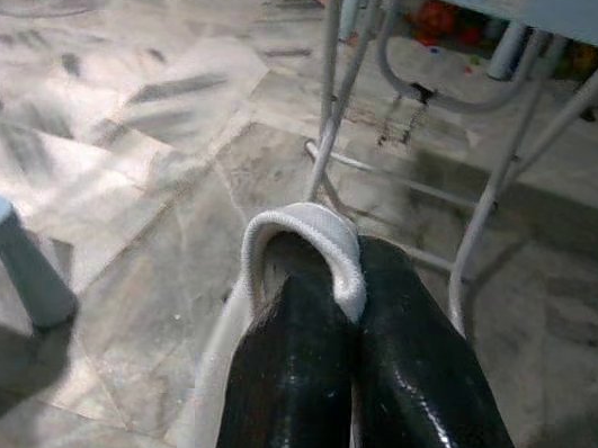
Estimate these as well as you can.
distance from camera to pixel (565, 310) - 106.8 cm
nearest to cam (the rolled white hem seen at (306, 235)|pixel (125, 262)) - The rolled white hem seen at (306, 235)
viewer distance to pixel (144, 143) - 126.4 cm
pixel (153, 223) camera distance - 107.1 cm
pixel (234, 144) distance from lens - 131.0 cm
